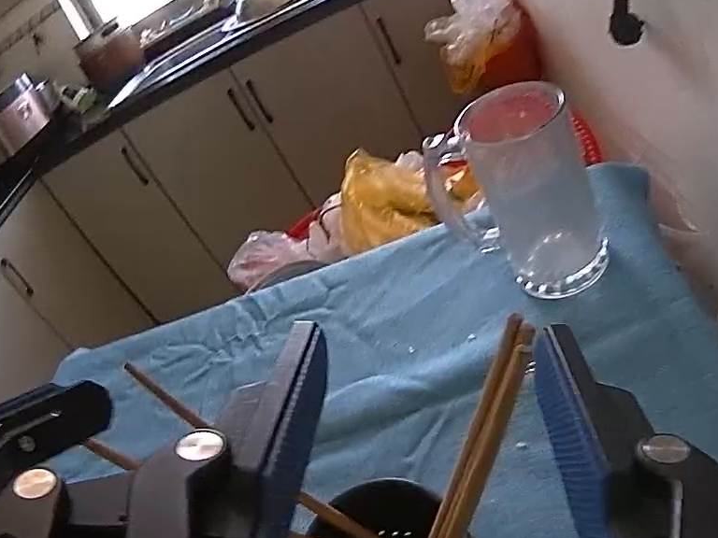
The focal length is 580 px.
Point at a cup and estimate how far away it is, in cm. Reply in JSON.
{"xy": [519, 143], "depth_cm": 36.4}
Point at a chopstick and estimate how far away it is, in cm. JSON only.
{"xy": [322, 509], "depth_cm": 24.0}
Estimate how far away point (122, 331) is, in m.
1.60
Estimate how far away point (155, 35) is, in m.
1.81
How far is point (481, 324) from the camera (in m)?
0.45
